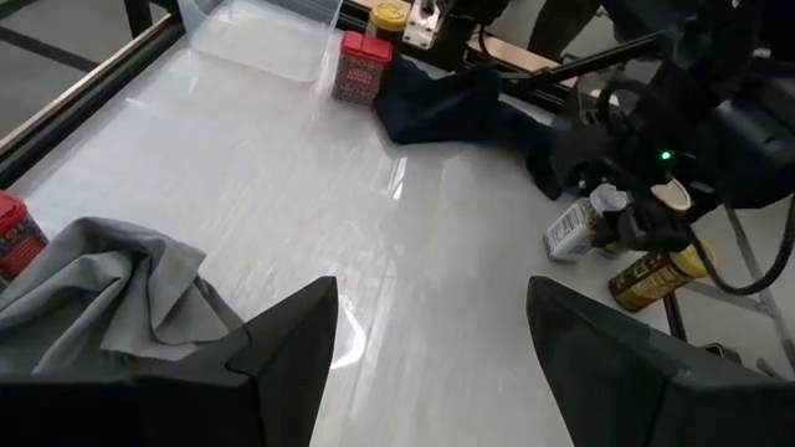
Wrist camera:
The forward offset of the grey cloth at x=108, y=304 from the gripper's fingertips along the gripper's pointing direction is 14.5 cm.
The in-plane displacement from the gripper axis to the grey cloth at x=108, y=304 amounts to 21.4 cm to the left and 9.0 cm down.
